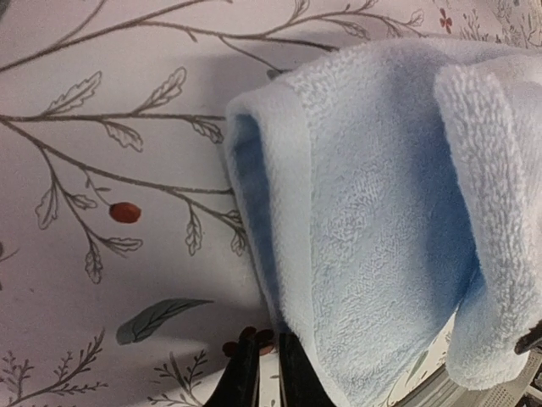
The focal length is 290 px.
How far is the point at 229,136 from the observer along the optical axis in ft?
0.244

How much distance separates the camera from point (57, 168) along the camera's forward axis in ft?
0.189

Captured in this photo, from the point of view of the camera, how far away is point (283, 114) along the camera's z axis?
64 millimetres

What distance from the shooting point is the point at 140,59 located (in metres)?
0.061

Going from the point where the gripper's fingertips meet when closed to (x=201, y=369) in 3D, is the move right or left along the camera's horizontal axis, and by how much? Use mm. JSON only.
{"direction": "left", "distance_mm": 24}

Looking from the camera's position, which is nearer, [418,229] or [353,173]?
[353,173]

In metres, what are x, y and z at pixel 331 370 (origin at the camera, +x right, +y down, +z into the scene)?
(0.029, 0.079, 0.116)

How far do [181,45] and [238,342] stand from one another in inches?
3.47

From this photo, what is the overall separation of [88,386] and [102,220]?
0.060 meters

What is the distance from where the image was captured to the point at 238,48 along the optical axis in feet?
0.237

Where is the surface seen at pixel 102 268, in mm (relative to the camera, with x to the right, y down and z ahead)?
(-45, 18, 67)

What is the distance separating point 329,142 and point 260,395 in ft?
0.342

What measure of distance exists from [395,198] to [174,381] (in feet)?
0.338

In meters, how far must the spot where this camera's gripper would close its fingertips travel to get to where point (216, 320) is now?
0.023

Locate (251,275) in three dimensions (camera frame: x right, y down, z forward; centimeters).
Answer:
(-0.5, 2.4, 8.9)

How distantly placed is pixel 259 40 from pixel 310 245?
0.063 meters

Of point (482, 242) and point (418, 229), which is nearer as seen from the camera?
point (482, 242)

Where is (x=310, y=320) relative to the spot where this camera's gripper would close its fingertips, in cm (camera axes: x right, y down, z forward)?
(1.5, -0.9, 0.3)

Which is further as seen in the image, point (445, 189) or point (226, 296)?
point (445, 189)

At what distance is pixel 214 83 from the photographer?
72 mm

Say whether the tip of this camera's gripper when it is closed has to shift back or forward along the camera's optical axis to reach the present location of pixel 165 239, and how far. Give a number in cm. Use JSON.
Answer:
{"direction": "back", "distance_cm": 1.9}

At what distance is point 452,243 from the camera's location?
12.4cm

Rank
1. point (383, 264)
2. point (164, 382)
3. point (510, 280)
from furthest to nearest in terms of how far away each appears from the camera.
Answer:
point (383, 264), point (164, 382), point (510, 280)

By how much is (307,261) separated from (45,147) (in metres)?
0.081

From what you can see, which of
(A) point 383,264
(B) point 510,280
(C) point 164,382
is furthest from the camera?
(A) point 383,264

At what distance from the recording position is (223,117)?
75 mm

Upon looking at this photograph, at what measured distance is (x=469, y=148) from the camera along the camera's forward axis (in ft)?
0.187
